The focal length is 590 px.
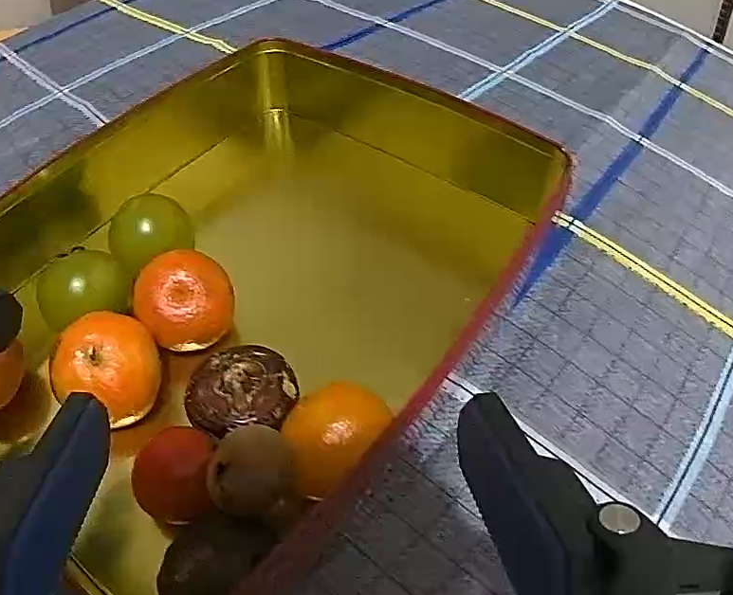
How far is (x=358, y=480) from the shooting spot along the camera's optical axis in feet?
0.47

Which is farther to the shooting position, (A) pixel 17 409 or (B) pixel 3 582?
(A) pixel 17 409

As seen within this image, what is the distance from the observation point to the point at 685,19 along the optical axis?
73.7cm

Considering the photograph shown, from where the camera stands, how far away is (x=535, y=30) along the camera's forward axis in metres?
0.42

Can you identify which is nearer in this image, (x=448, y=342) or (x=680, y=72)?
(x=448, y=342)

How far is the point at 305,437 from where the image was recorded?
16.7cm

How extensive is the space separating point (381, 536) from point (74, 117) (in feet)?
0.98

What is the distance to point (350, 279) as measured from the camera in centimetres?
24.6

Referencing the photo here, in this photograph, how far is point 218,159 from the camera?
0.29 m

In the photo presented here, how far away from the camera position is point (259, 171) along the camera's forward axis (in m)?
0.29

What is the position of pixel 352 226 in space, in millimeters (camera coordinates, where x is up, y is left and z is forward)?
(32, 6, 265)

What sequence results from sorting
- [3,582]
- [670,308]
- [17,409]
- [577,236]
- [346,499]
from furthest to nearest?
1. [577,236]
2. [670,308]
3. [17,409]
4. [346,499]
5. [3,582]

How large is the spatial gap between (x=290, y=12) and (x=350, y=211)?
0.24 m

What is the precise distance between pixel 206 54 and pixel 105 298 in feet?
0.78

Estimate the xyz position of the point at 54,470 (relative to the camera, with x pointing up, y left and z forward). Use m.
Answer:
(-0.029, 0.048, 0.080)

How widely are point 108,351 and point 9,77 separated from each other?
0.31m

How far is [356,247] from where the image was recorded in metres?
0.26
